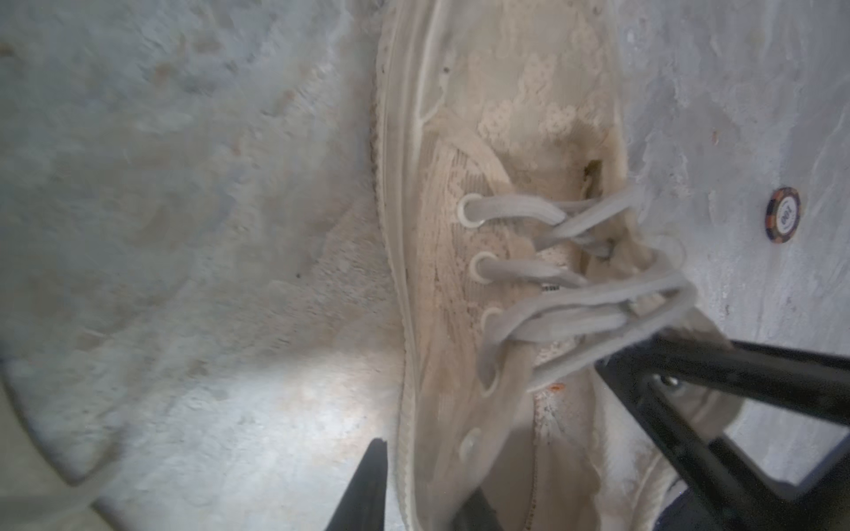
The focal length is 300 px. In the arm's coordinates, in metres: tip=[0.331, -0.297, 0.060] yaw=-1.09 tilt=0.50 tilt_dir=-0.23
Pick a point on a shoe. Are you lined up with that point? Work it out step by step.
Shoe: pixel (515, 107)
Where the gripper would land: (380, 386)
Offset right in the image ≈ 0.042 m
Offset up in the image ≈ 0.106 m
Image right, in the arm's axes = (cos(yaw), sin(yaw)) = (cos(-1.09), sin(-1.09)) = (0.462, -0.887)
Image up, in the arm's axes = (-sin(yaw), cos(yaw)) = (0.887, 0.462)
Move = offset right · image right + offset up · image up = 0.042 · (0.462, -0.887) + 0.106 · (0.887, 0.462) = (0.113, 0.012) m
Goal = tip + move = (0.331, -0.297) + (0.113, 0.012) = (0.444, -0.285) m
Length of the move = √(0.113² + 0.012²) = 0.114 m
Lined up (within 0.02 m)? 0.114 ≥ 0.02, so no
